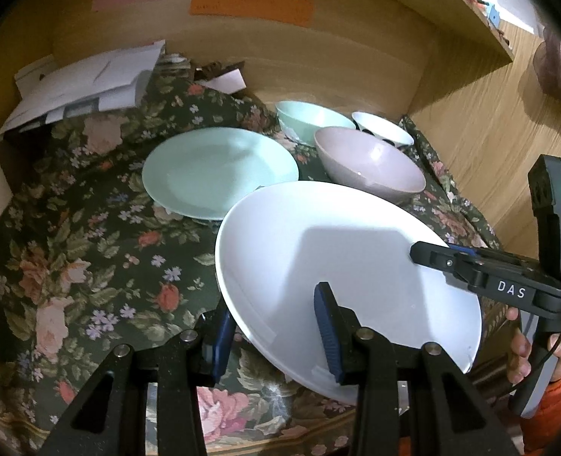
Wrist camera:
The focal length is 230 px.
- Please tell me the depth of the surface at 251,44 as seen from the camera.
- Its depth is about 11.8 in.
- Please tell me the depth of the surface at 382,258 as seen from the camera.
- Its depth is about 6.7 in.
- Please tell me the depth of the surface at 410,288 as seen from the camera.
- Its depth is about 6.1 in.
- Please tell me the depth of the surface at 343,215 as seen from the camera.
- Its depth is about 7.3 in.
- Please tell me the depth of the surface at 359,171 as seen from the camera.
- Its depth is about 12.9 in.
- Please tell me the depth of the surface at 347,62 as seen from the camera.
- Its depth is about 14.3 in.
